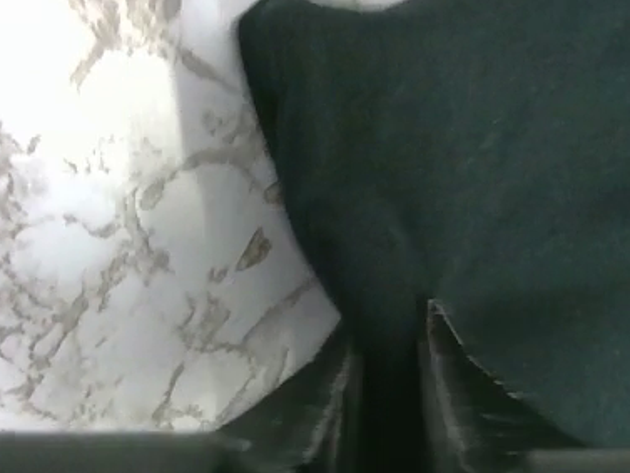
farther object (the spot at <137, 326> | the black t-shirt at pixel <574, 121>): The black t-shirt at pixel <574, 121>.
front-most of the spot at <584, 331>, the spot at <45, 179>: The spot at <45, 179>.
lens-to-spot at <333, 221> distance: 5.3 in.
